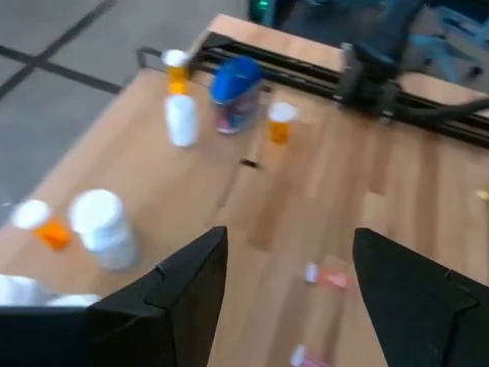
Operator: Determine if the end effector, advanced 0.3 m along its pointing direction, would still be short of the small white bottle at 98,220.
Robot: No
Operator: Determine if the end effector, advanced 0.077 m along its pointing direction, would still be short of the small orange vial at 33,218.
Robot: Yes
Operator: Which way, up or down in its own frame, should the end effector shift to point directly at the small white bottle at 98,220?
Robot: Down
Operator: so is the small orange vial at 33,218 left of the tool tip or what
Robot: Yes
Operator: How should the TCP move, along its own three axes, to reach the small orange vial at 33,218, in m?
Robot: Left: 0.217 m / down: 0.070 m / forward: 0.163 m
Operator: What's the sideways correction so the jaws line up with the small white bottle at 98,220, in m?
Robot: Left: 0.150 m
